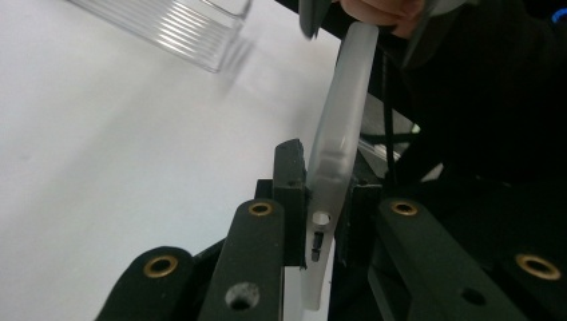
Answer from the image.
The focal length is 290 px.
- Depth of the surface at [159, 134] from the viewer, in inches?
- Approximately 9.9 inches.
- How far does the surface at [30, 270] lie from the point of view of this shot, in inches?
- Its depth is about 6.6 inches.
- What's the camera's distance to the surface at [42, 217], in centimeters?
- The camera is 18.5 centimeters from the surface at [42, 217].
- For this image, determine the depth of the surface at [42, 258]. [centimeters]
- Its depth is about 17.4 centimeters.
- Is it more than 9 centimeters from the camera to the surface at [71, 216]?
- Yes.
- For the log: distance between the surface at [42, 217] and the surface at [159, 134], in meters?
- approx 0.102 meters
